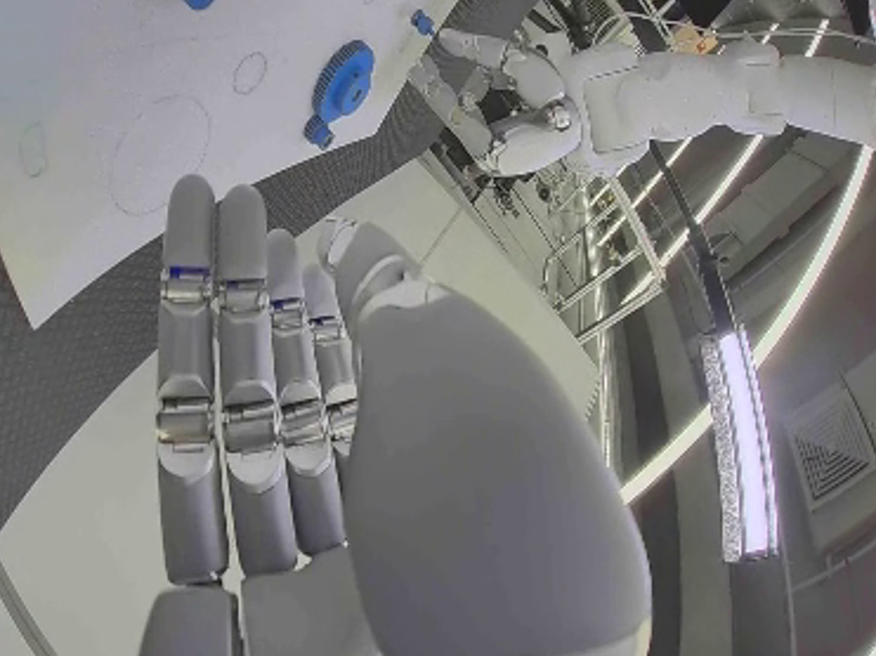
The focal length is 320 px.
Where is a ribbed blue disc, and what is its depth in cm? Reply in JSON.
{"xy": [341, 81], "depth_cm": 20.7}
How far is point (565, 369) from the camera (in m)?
1.220
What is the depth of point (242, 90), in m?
0.149
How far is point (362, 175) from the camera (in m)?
0.484
